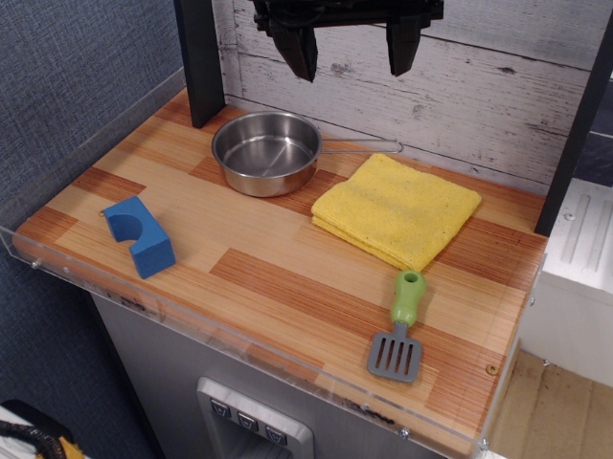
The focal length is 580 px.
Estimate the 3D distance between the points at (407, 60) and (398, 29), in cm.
2.8
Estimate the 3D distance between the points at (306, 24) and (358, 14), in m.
0.030
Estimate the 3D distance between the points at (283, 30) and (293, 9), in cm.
1.6
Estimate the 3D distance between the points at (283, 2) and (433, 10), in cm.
7.8
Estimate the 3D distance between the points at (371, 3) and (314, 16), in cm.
3.1
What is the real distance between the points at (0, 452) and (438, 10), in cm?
30.2
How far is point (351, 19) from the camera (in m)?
0.316
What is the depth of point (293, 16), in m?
0.319
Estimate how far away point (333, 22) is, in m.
0.319
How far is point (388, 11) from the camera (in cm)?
30.7
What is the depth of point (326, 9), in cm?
31.6
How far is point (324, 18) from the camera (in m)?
0.317
